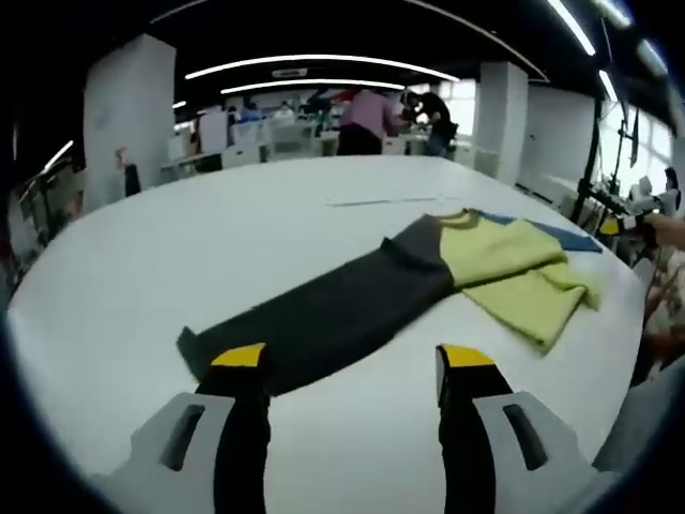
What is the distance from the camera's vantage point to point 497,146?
3.323 m

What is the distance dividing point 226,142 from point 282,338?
2378 millimetres

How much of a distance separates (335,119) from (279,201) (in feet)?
18.719

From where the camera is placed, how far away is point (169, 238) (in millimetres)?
346

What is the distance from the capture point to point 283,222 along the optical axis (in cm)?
39.3

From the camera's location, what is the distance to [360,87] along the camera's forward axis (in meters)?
5.197

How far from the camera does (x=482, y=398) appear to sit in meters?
0.058

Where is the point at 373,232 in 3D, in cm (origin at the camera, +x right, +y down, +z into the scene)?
(3.5, -3.0, 36.4)

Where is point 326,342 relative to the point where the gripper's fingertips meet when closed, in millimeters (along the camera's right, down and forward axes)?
(-19, 29, 64)

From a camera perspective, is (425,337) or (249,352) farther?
(425,337)

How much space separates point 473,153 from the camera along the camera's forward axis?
2702 millimetres

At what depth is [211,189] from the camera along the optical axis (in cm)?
60.8

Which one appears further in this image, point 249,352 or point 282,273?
point 282,273

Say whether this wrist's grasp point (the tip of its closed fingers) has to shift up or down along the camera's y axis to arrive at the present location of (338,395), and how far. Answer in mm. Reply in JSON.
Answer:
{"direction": "down", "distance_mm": 59}

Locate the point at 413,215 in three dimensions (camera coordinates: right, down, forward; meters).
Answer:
(0.121, -0.070, 0.427)

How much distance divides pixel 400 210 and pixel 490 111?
4607 mm

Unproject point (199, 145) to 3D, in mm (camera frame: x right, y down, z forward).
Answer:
(-1584, -1114, 1790)

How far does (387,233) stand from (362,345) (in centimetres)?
21.3

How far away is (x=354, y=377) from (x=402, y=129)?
279.1cm

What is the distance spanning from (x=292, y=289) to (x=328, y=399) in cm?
13.1

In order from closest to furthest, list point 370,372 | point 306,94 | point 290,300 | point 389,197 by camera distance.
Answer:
1. point 370,372
2. point 290,300
3. point 389,197
4. point 306,94

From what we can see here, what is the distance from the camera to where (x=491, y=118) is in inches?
126.59

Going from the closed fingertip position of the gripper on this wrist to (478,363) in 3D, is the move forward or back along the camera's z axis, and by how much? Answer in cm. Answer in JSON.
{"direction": "back", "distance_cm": 4.4}

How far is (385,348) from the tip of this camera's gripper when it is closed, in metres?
0.079

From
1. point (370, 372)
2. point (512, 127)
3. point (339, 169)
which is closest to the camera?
point (370, 372)

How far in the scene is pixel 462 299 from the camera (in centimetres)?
23.5
